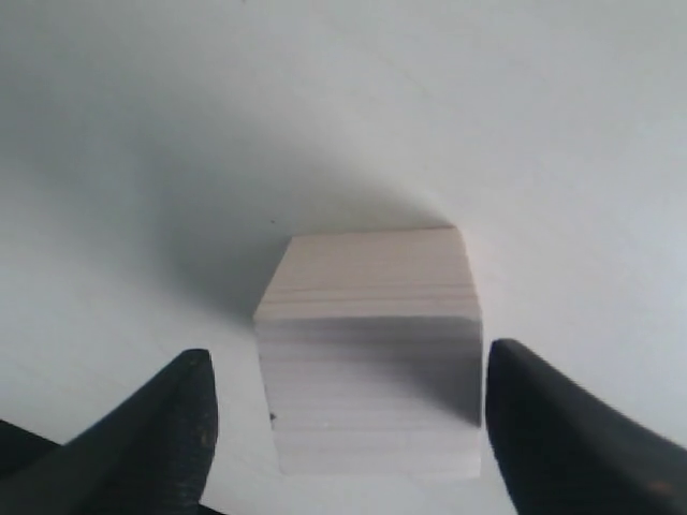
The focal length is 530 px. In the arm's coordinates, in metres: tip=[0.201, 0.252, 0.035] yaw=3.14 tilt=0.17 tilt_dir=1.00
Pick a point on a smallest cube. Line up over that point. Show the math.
Smallest cube: pixel (368, 319)
Going straight down, the gripper lands at: (349, 385)
Gap right in the image ≈ 0.004 m
Gap up in the image ≈ 0.022 m
Image right, in the arm's axes = (cos(yaw), sin(yaw)) = (cos(3.14), sin(3.14)) = (-1.000, 0.002)
Image up, in the arm's axes = (-sin(yaw), cos(yaw)) = (-0.002, -1.000)
Move = gap right × image right + gap up × image up = 0.004 × (-1.000, 0.002) + 0.022 × (-0.002, -1.000) = (-0.004, -0.022) m
Goal = tip + move = (0.201, 0.252) + (-0.004, -0.022) = (0.197, 0.230) m
Distance to move = √((-0.004)² + (-0.022)²) = 0.022 m
Lined up before moving (within 0.02 m)? 0.022 ≥ 0.02, so no
